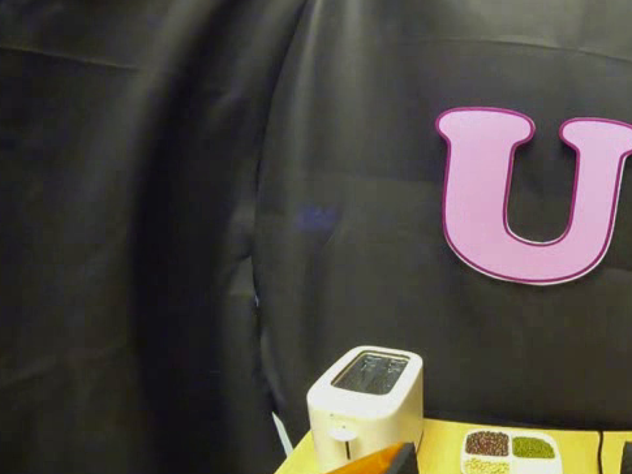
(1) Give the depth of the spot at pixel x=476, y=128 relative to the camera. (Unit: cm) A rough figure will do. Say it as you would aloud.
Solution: Fifty-six centimetres
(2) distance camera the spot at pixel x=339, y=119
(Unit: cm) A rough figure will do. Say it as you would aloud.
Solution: Sixty-eight centimetres
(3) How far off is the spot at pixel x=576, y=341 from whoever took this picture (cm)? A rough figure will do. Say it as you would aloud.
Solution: Fifty-three centimetres
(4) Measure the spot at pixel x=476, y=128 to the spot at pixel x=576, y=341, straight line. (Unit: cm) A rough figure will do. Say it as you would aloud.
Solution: Forty-one centimetres
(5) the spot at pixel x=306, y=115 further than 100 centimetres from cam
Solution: No
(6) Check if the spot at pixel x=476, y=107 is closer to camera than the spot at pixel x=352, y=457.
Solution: No
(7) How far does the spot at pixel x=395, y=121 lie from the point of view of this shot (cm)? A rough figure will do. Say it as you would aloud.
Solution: Sixty-three centimetres
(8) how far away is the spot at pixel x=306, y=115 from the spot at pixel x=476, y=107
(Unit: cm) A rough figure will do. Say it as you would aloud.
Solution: Twenty-nine centimetres
